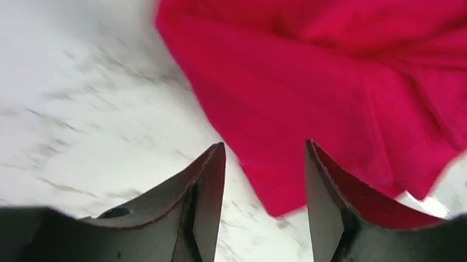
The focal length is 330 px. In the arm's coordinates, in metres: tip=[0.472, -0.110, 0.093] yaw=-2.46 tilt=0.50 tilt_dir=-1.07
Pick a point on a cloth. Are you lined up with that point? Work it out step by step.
Cloth: pixel (361, 30)
Where the gripper would land: (254, 100)
Offset right in the image ≈ 0.069 m
Offset up in the image ≈ 0.041 m
Image right, in the arm's axes = (cos(yaw), sin(yaw)) = (cos(-2.46), sin(-2.46)) = (-0.777, -0.630)
Image up, in the arm's axes = (-sin(yaw), cos(yaw)) = (0.630, -0.777)
Move = offset right × image right + offset up × image up = 0.069 × (-0.777, -0.630) + 0.041 × (0.630, -0.777) = (-0.028, -0.075) m
Goal = tip + move = (0.472, -0.110) + (-0.028, -0.075) = (0.444, -0.185) m
Length of the move = √((-0.028)² + (-0.075)²) = 0.080 m
Lined up (within 0.02 m)? 0.080 ≥ 0.02, so no
